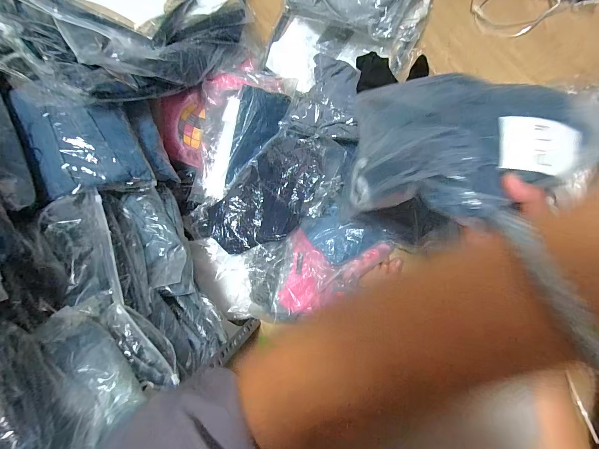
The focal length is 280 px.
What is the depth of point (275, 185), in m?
0.55
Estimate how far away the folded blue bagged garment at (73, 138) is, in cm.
44.5
